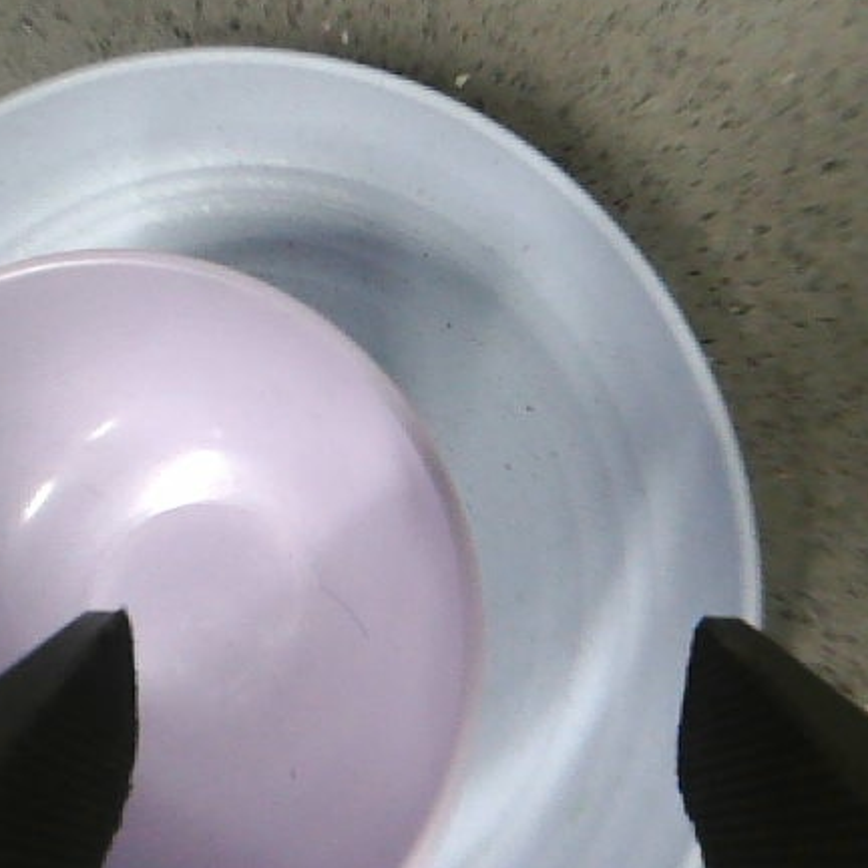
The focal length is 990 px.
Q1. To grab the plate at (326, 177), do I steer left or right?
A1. left

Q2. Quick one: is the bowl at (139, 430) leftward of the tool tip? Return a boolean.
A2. True

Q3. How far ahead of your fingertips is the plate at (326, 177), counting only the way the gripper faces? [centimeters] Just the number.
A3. 12.5

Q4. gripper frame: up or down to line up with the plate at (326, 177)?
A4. up

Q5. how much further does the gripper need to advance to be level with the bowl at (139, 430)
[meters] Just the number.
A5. 0.105

